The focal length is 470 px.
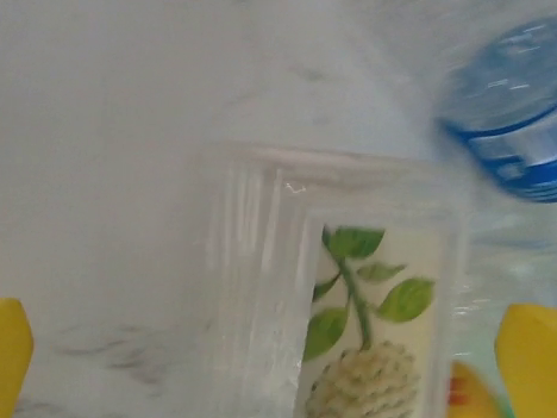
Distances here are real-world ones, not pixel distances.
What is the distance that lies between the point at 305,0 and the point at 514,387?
0.13 m

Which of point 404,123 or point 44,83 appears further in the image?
point 404,123

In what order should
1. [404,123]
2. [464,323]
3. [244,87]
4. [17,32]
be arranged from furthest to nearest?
[404,123], [464,323], [244,87], [17,32]

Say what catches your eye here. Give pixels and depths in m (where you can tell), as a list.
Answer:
- leaf-label bottle (355, 349)
- blue-label bottle (545, 124): 0.159 m

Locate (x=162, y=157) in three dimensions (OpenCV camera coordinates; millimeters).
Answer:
(-34, -15, 134)

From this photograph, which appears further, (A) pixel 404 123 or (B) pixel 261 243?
(A) pixel 404 123

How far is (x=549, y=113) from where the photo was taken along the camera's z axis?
0.517ft

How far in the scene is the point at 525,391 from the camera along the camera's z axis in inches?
3.59

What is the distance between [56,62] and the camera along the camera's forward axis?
117 mm

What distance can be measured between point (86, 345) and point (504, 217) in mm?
198

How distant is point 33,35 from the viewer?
114 millimetres

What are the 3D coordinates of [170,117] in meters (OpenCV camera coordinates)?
(-0.032, -0.027, 0.135)

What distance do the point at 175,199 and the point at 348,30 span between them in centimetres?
9.4

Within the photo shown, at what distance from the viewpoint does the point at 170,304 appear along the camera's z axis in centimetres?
13.6

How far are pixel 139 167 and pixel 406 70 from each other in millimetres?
121

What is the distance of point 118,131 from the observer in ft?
0.41

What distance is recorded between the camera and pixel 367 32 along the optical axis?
180 mm

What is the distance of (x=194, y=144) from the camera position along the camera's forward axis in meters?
0.14
